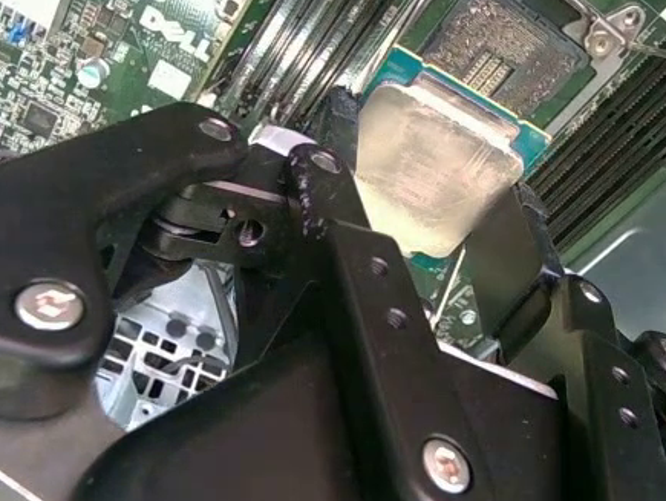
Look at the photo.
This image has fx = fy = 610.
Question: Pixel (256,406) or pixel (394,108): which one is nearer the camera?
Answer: Going with pixel (256,406).

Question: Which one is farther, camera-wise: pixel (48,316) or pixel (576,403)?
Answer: Pixel (576,403) is the more distant one.

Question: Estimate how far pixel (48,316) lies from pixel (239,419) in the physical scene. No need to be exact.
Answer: Estimated: 2 centimeters.

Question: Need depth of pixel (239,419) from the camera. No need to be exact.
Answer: It's about 7 centimeters away.

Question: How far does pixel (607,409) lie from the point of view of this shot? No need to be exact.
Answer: Its depth is about 8 centimeters.

